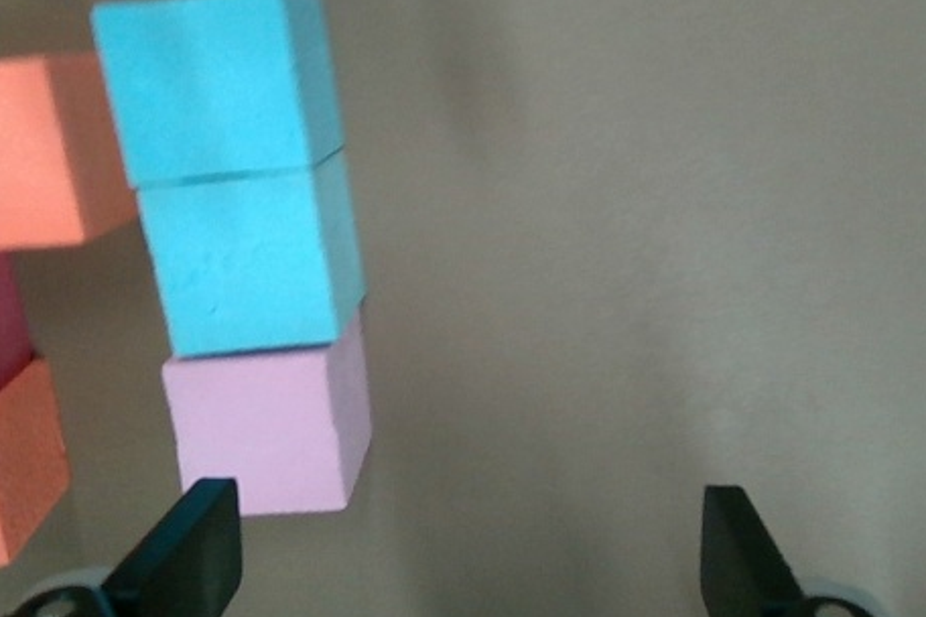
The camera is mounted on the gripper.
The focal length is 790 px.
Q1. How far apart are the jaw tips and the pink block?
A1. That's about 13.2 cm.

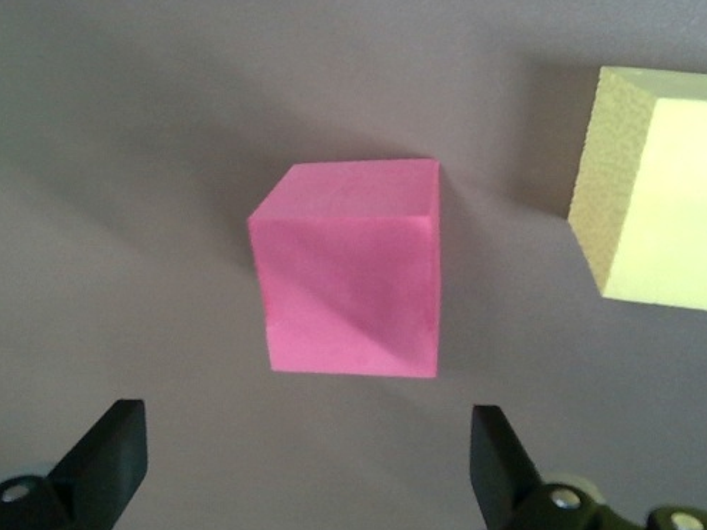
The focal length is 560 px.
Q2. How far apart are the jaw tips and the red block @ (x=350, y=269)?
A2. That's about 5.0 cm.

